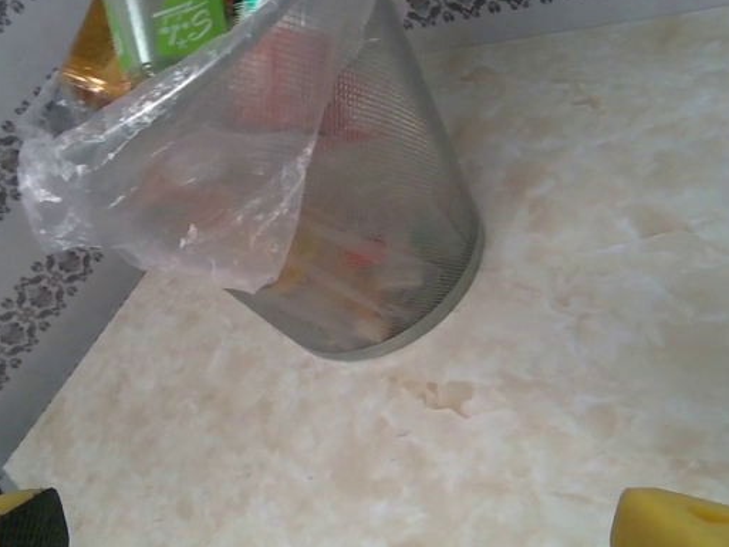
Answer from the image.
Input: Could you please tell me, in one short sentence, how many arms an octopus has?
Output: An octopus has eight arms.
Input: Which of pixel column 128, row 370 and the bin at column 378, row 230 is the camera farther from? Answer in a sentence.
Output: Pixel column 128, row 370 is deeper.
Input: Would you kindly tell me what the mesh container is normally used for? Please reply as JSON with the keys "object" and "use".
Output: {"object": "mesh waste bin", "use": "holding rubbish until it is thrown away"}
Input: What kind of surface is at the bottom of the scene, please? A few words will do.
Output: A beige, marble-patterned surface
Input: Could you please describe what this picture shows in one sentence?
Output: A grey mesh waste bin with a clear plastic liner and some discarded packaging inside stands on a pale marbled surface beside a patterned wall, with parts of a gripper visible at the lower corners.
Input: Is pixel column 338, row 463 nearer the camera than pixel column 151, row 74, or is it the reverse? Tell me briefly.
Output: pixel column 151, row 74
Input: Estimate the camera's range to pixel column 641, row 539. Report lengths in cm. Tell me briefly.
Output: 8.6 centimetres, roughly.
